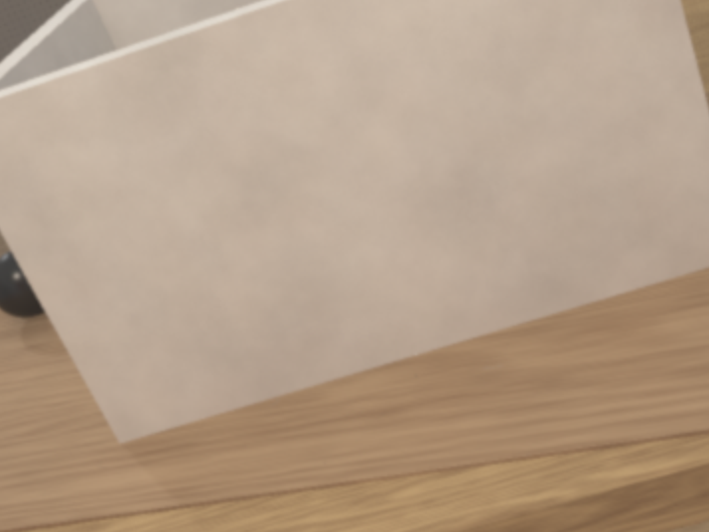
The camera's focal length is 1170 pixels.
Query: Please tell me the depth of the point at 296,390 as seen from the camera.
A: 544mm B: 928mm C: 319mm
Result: A
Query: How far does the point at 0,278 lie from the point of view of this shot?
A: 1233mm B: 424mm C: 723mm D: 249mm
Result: C
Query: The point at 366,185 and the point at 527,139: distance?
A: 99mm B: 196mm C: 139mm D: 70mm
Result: D
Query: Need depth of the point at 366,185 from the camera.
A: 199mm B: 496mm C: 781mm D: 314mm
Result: B
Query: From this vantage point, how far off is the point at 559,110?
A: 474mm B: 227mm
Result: A
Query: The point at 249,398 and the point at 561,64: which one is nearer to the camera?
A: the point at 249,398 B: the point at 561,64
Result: B
